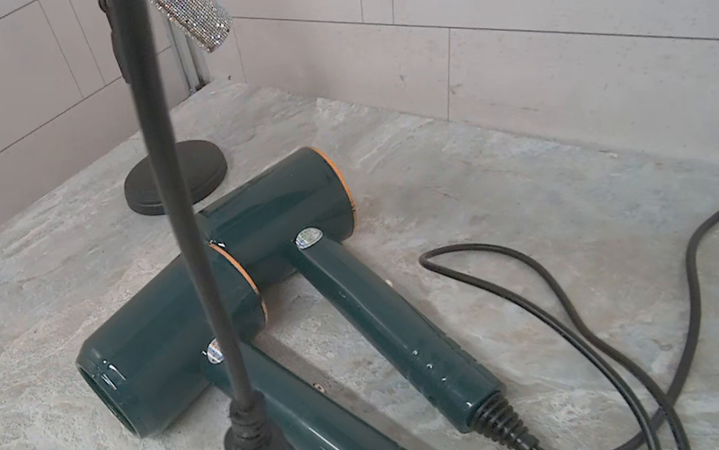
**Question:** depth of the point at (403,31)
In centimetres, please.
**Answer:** approx. 57.7 centimetres

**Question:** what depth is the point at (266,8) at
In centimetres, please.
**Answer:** approx. 67.0 centimetres

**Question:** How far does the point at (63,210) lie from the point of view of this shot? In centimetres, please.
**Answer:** approx. 55.9 centimetres

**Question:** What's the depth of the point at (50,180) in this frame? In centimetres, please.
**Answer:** approx. 67.5 centimetres

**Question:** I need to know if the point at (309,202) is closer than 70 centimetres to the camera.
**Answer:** yes

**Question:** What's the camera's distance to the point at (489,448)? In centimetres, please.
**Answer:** approx. 30.0 centimetres

